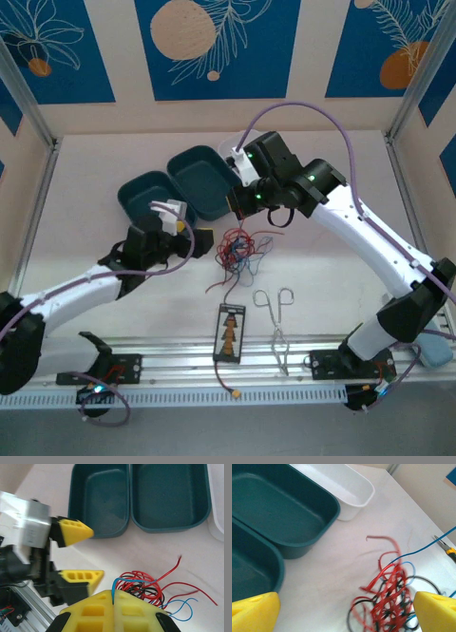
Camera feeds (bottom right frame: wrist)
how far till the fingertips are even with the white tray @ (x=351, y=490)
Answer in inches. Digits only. 15.3
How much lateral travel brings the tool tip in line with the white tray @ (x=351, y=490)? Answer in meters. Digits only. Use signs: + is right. +0.017
